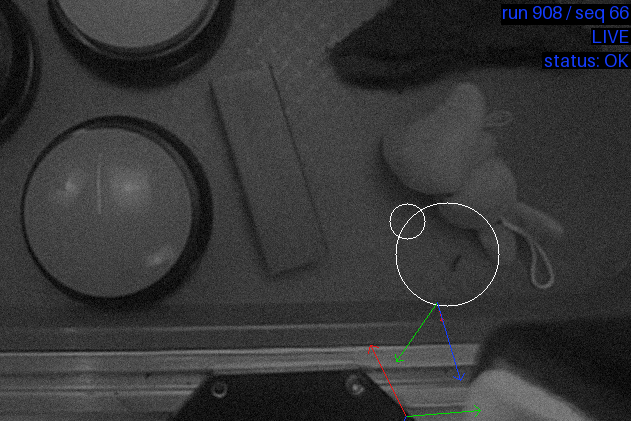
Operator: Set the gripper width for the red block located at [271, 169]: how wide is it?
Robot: 2.9 centimetres
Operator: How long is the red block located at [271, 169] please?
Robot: 9.2 centimetres
